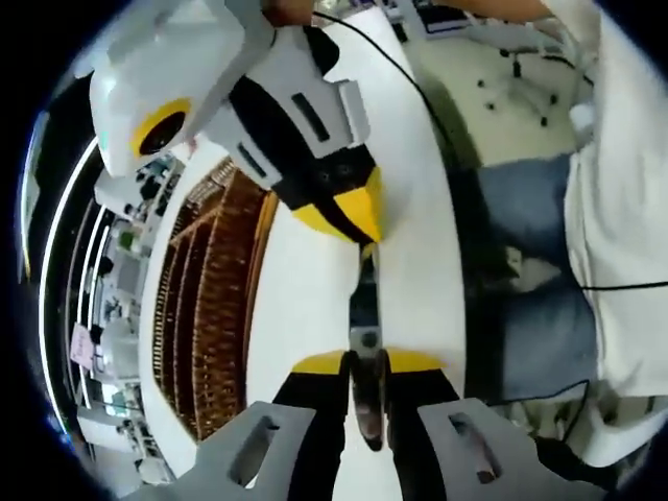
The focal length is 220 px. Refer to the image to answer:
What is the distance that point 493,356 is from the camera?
250 millimetres

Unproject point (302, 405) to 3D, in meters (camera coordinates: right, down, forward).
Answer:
(-0.018, 0.050, 0.061)

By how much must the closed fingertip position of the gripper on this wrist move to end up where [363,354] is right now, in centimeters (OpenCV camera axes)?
(0.8, 0.9, 0.3)

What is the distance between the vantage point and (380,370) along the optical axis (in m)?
0.122

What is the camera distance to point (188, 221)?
34.3 centimetres

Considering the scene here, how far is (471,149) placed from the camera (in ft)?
3.047

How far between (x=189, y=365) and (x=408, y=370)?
0.860 feet

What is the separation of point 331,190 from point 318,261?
0.070m

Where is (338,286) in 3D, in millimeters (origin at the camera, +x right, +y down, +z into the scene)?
(-11, 20, 154)

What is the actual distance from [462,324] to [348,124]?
0.114 m

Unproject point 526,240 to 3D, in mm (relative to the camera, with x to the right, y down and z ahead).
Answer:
(293, -29, 294)

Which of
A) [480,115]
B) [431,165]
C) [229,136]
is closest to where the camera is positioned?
[229,136]

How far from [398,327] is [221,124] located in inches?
6.08

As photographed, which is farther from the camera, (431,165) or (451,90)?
(451,90)

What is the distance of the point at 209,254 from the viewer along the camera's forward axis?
6.77 inches

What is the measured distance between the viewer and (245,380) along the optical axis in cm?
17.2

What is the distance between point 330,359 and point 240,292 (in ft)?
0.476

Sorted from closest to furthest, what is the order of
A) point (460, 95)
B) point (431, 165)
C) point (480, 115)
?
point (431, 165) < point (480, 115) < point (460, 95)

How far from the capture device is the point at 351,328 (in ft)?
0.428

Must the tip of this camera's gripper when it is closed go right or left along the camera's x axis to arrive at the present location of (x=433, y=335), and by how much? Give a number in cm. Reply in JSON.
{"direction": "right", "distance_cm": 4.6}

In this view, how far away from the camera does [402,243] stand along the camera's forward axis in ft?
0.461

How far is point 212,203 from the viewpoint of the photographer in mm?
333

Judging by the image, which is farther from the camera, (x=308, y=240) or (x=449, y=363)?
(x=308, y=240)

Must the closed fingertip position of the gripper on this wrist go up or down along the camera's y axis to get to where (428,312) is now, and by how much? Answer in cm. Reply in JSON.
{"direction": "up", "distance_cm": 1.9}

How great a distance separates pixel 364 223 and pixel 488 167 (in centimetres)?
36.1

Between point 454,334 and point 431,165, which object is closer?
point 454,334

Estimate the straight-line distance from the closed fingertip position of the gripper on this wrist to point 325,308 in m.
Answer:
0.038
